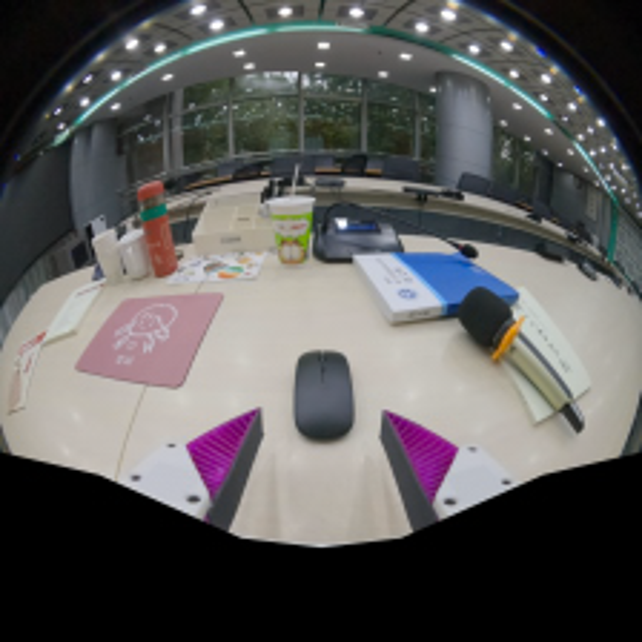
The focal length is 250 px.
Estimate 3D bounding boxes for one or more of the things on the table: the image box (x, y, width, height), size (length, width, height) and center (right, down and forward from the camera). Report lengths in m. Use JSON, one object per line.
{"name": "black computer mouse", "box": [295, 350, 60, 89], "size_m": [0.097, 0.055, 0.023], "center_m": [0.004, 0.073, 0.246]}

